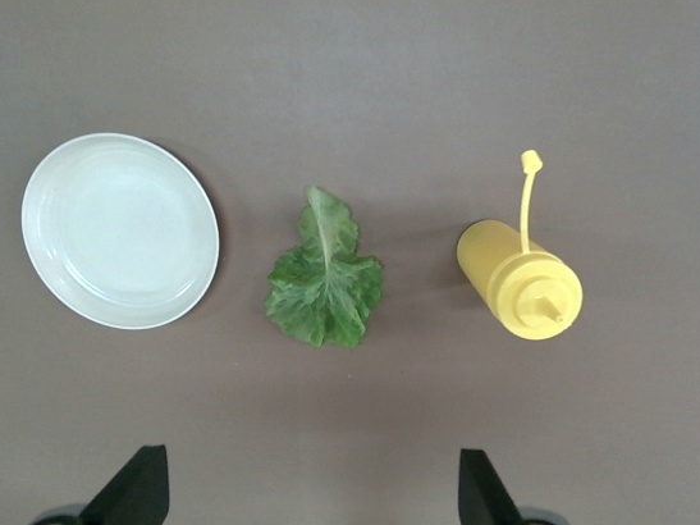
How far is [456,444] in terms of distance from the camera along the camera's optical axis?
573mm

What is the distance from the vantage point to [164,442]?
1.906ft

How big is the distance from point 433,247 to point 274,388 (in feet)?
0.784

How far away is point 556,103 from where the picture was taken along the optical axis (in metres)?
0.474

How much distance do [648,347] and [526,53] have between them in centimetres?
33.8

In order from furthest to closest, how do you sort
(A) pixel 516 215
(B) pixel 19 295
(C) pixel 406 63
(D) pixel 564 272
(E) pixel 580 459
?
(E) pixel 580 459, (B) pixel 19 295, (A) pixel 516 215, (C) pixel 406 63, (D) pixel 564 272

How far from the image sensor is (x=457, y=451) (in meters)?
0.575

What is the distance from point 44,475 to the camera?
1.961 feet

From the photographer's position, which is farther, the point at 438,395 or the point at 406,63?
the point at 438,395

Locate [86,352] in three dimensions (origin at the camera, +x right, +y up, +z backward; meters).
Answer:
(-0.298, -0.102, -0.554)

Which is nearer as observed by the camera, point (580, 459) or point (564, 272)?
point (564, 272)

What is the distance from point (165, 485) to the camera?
14.8 cm

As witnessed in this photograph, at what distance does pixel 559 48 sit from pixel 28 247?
1.815 feet

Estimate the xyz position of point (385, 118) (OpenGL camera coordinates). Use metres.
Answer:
(0.034, 0.138, -0.482)

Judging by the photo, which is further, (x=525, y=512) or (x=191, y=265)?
(x=525, y=512)

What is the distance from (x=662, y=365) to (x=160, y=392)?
0.567 metres

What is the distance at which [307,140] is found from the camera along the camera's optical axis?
1.607ft

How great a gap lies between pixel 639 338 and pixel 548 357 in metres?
0.099

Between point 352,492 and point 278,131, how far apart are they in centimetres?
42.8

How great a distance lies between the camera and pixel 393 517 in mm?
602

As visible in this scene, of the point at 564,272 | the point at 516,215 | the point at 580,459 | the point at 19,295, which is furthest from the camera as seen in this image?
the point at 580,459

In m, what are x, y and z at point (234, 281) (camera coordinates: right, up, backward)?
(-0.123, -0.020, -0.529)

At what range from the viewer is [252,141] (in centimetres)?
49.1
